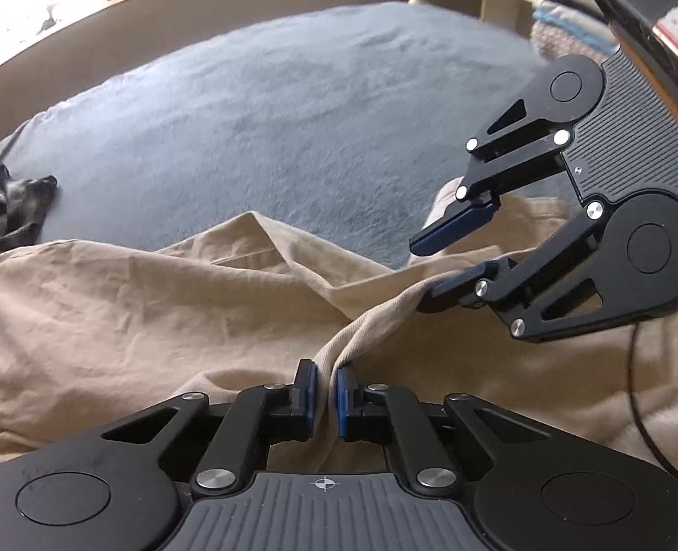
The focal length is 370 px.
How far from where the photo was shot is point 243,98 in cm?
46.7

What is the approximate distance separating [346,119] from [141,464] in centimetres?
42.1

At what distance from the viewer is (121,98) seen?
530mm

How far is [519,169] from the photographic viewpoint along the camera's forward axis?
0.490 feet

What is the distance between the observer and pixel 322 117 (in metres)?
0.418

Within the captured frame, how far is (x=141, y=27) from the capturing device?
1.023 metres

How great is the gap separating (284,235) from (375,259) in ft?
0.233

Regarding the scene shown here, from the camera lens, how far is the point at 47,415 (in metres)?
0.180

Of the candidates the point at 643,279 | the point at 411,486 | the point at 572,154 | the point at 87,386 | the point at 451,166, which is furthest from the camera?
the point at 451,166

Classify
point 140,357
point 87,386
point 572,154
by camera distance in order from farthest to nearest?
point 140,357, point 87,386, point 572,154

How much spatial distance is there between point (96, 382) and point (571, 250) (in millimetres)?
267

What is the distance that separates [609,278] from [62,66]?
1588 millimetres

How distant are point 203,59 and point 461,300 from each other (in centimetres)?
69.3

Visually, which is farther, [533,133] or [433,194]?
[433,194]

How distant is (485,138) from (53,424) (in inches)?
12.00

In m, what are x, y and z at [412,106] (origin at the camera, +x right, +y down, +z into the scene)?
(0.093, -0.211, 0.433)

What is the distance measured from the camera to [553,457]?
0.203 feet

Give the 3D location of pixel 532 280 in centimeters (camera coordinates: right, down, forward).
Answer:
(7.6, 0.1, 13.3)

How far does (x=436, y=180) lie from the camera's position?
341 millimetres

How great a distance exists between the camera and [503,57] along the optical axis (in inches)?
22.98

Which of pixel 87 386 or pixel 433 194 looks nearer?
pixel 87 386

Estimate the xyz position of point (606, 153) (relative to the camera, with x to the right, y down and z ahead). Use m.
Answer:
(0.099, -0.045, 0.108)

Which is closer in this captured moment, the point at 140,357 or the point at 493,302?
the point at 493,302
